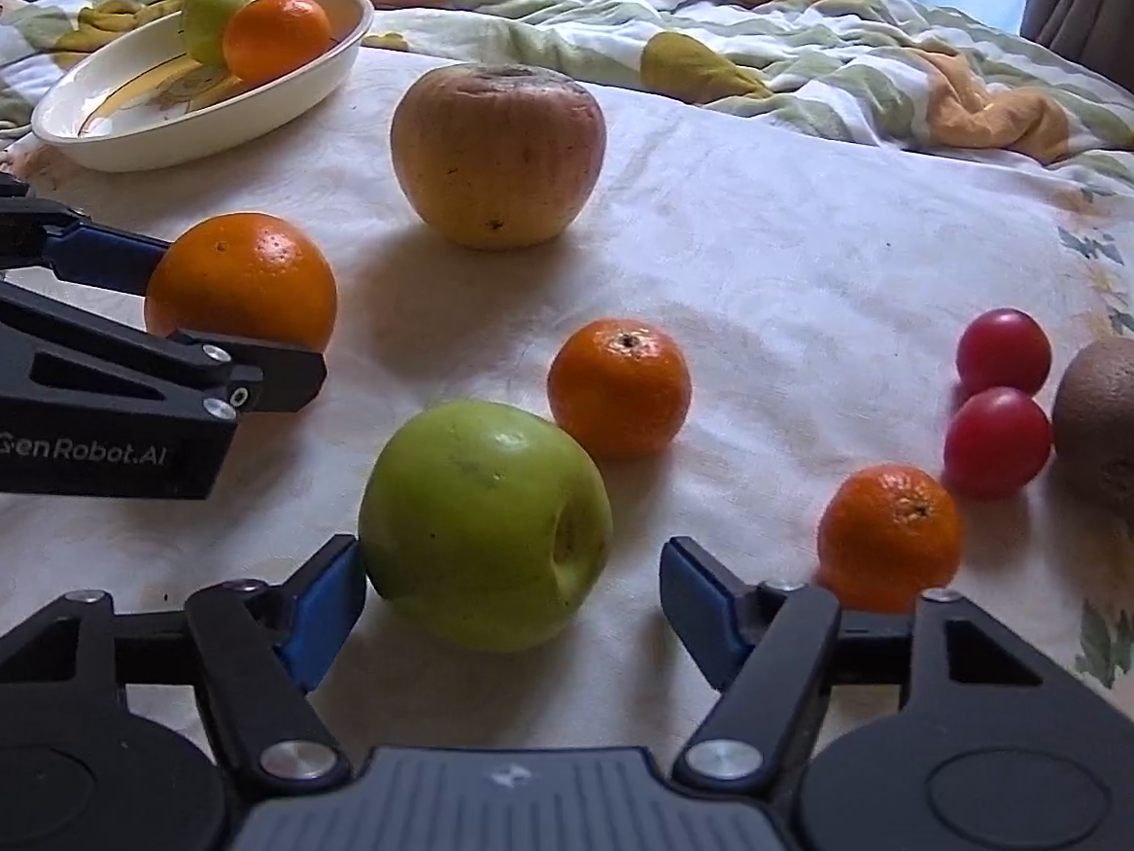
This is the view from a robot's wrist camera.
- Is it the bowl or the white cloth at [819, 278] that's farther from the camera?
- The bowl.
- need width of the green apple at [485, 515]
A rough figure will do.
- Approx. 0.04 meters.
- Depth reading at the green apple at [485, 515]? A rough figure will do.
- Approx. 0.11 meters.
